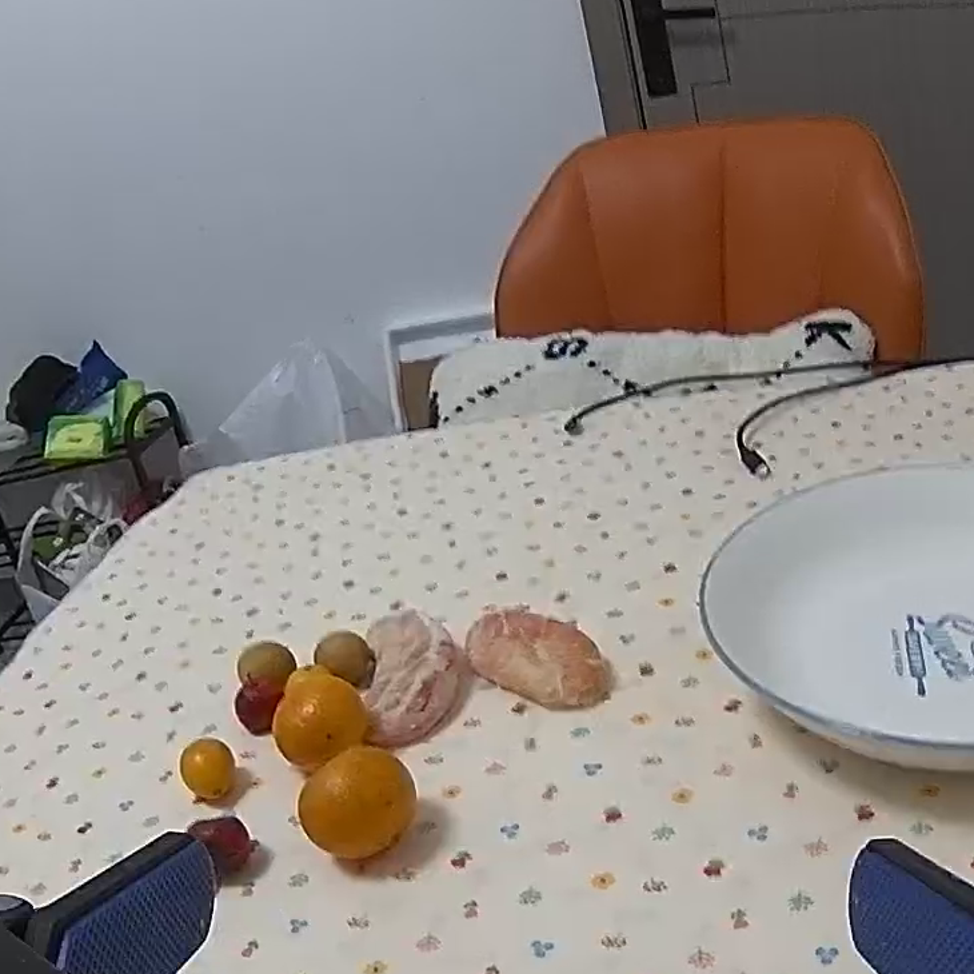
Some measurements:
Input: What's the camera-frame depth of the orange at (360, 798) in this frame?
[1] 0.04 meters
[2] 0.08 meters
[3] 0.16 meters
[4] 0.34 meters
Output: 4
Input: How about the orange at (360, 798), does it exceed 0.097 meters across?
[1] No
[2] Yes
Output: 1
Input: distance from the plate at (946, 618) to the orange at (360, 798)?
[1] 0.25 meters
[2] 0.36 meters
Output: 1
